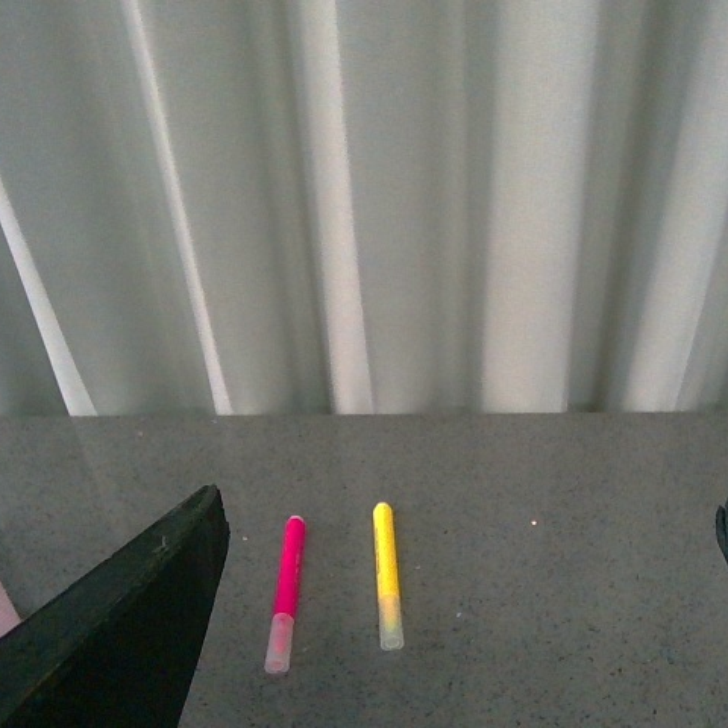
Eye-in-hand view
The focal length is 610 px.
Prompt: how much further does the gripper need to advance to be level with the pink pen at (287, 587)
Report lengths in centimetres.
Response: approx. 22.1cm

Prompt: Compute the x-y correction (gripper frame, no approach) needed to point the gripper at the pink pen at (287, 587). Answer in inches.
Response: 4.0in to the left; 11.1in down

